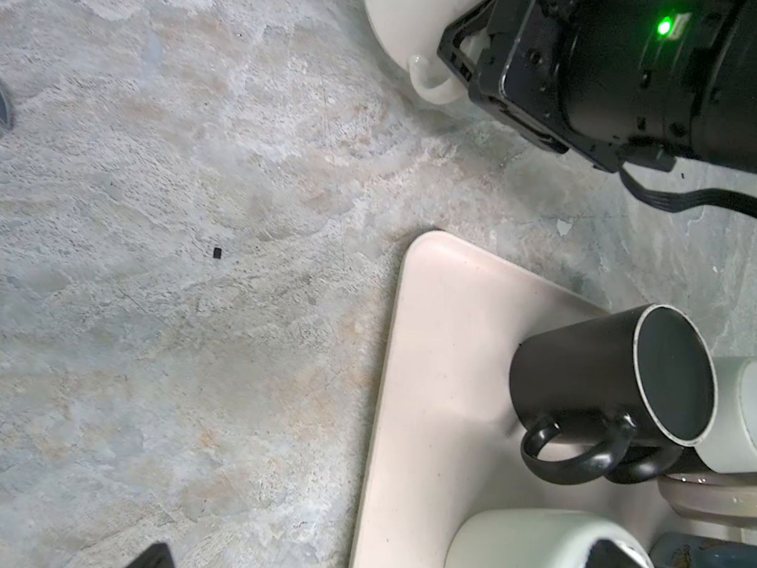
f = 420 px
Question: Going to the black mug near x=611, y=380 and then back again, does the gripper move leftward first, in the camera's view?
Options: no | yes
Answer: no

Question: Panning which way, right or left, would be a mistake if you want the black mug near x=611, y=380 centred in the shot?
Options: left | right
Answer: left

